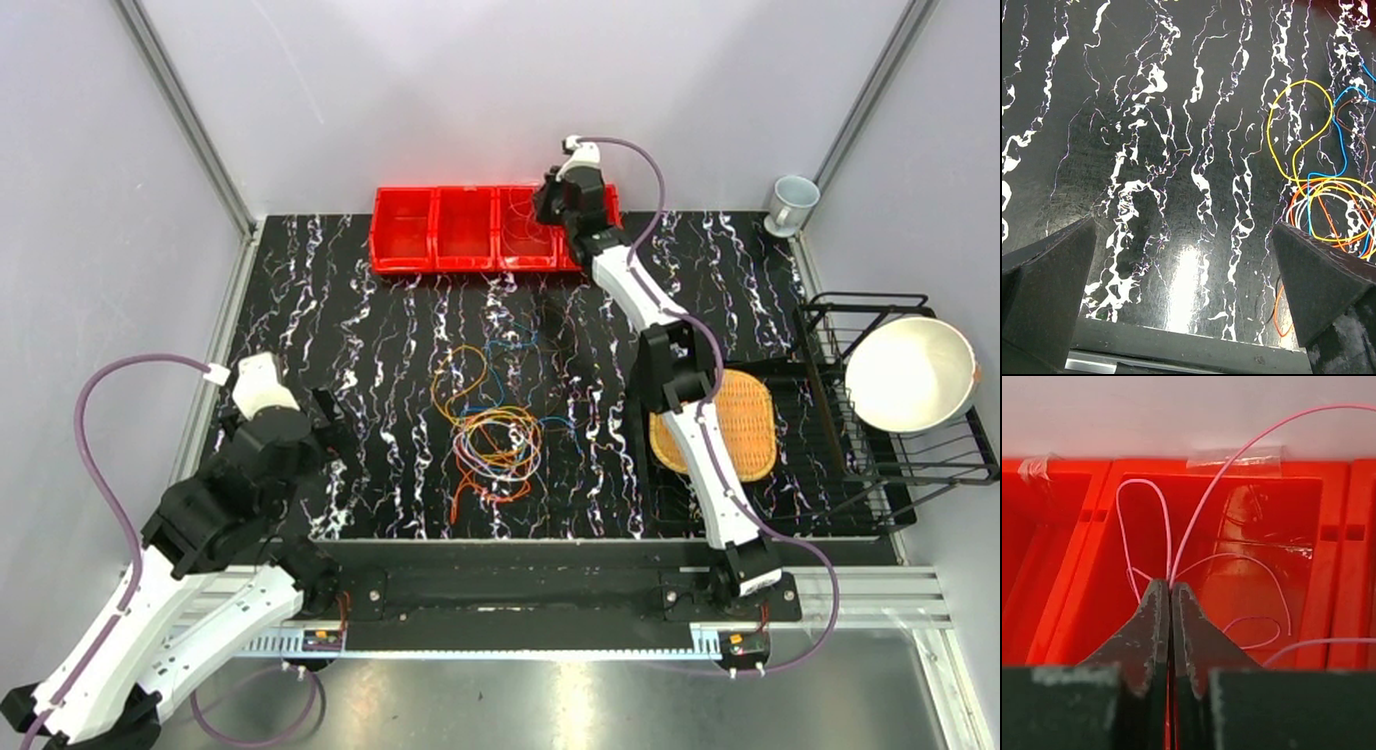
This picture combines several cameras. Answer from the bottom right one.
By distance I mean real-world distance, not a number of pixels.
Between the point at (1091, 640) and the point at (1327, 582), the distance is 4.5 inches.
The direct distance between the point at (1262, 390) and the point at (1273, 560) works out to 4.4 inches.
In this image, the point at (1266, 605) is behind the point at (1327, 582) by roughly 3.0 inches.
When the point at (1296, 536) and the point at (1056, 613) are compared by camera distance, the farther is the point at (1296, 536).
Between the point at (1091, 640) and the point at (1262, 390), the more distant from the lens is the point at (1091, 640).
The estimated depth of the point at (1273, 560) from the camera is 10.2 inches.
